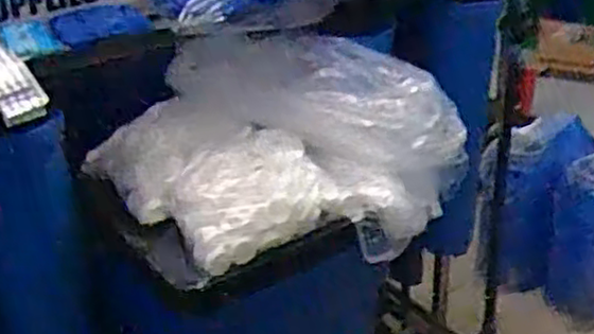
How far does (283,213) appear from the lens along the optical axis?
0.92 metres

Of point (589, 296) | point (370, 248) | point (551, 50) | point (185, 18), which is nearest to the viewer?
point (185, 18)

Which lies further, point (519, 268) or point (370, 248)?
point (519, 268)

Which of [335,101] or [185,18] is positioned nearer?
[185,18]

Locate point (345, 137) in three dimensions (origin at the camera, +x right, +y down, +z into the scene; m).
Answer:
(0.066, -0.040, 1.039)

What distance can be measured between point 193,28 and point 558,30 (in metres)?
2.04

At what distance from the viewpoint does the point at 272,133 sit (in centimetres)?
101.5

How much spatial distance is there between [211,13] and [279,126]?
198mm

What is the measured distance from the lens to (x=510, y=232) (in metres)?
1.91

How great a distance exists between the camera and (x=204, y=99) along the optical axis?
1.05 m

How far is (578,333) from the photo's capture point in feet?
6.24

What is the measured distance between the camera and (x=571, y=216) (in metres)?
1.81

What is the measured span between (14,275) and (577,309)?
1468 mm

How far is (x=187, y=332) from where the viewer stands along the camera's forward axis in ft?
3.12

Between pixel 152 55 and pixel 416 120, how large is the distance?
35.9cm

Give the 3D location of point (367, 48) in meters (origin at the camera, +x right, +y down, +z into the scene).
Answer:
(0.098, -0.165, 1.050)

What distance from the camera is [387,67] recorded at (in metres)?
1.05

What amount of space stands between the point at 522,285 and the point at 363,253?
1083mm

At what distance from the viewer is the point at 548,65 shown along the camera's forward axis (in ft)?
8.93

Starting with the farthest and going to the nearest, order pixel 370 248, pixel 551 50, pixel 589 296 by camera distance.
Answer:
pixel 551 50, pixel 589 296, pixel 370 248

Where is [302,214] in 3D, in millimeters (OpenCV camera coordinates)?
(7, 58, 933)

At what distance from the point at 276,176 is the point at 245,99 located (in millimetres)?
157
